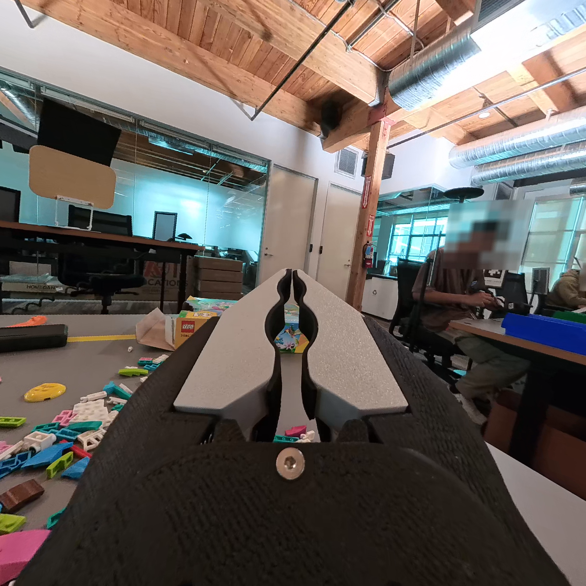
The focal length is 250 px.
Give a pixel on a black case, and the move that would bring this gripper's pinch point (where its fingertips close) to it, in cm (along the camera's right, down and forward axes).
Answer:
[31,336], offset (-37.7, 7.6, 20.2)

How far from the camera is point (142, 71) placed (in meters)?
3.033

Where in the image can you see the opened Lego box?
(193, 326)

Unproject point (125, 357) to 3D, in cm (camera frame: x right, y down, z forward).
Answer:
(-25.3, 9.8, 37.2)

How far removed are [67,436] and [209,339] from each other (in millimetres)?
227

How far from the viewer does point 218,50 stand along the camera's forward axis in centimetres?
321.3

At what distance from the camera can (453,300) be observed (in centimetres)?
153.3

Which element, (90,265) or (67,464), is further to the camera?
(90,265)

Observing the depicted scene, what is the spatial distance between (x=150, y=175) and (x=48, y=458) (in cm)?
400.7

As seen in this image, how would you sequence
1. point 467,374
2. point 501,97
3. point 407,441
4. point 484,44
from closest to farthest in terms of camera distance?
point 407,441 < point 467,374 < point 484,44 < point 501,97

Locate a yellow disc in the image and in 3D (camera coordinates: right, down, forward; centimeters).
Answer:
(44, 387), at (-27.0, 10.3, 26.7)

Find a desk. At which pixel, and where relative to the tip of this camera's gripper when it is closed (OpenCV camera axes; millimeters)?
(516, 341), offset (988, 229, 934)

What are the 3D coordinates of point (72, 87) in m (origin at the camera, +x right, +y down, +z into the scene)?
(-2.486, -2.314, 2.771)

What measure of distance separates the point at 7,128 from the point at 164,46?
294.8 cm

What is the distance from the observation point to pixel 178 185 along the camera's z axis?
11.551ft

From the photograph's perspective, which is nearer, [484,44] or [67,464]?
[67,464]

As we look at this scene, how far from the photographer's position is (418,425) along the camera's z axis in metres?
0.060

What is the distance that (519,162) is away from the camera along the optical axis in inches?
156.96

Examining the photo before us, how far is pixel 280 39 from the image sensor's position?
2529 millimetres

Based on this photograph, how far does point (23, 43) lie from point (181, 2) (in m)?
1.679

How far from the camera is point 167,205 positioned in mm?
3493
